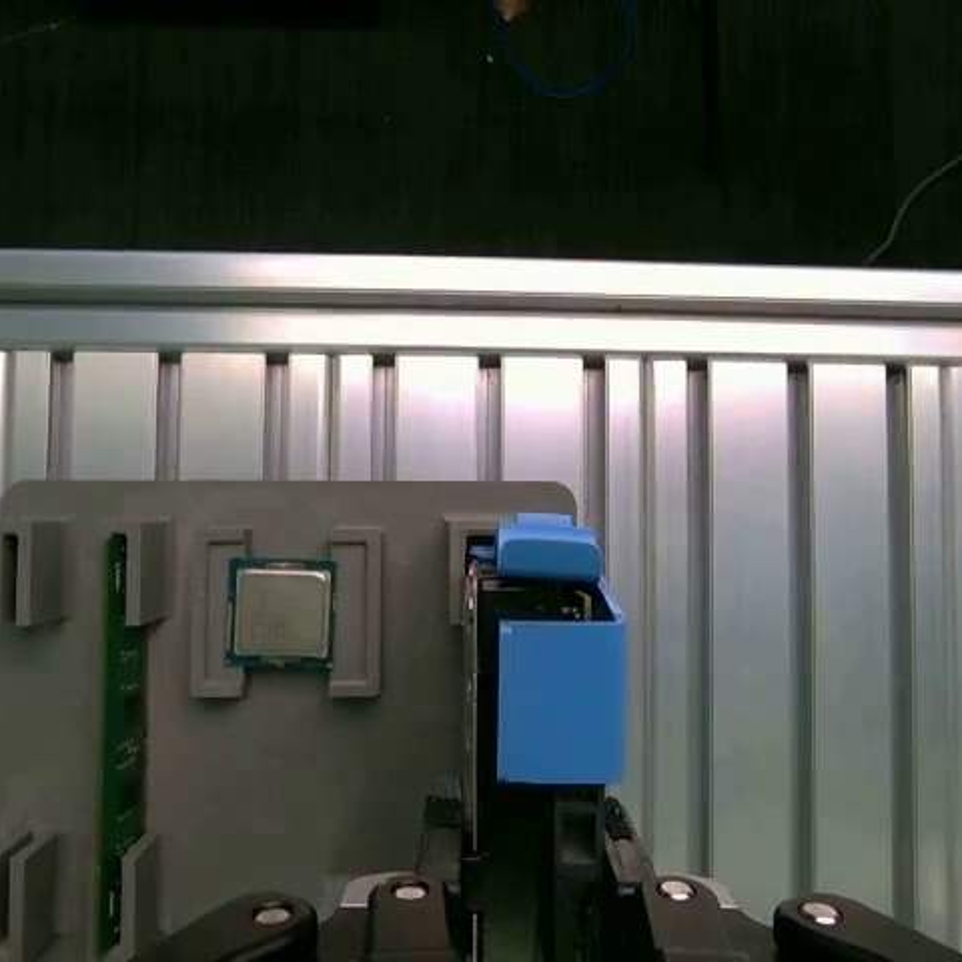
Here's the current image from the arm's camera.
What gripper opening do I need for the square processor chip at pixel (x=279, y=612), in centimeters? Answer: 3.5
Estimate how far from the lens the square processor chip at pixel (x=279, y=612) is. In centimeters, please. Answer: 27.2
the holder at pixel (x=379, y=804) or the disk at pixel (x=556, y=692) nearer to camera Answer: disk
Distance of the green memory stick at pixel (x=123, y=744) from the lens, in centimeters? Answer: 26.4
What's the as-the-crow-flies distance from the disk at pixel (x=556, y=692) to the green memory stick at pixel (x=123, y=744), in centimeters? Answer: 19.7
